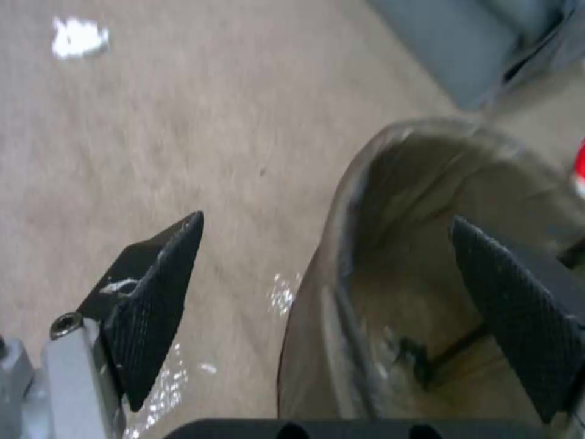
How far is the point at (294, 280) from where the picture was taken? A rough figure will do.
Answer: ~0.42 m
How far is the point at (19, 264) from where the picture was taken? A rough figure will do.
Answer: ~0.33 m
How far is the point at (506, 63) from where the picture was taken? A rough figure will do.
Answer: ~0.61 m
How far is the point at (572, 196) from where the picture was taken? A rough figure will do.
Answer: ~0.22 m
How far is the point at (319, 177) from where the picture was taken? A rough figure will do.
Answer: ~0.51 m
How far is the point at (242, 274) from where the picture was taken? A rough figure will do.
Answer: ~0.40 m
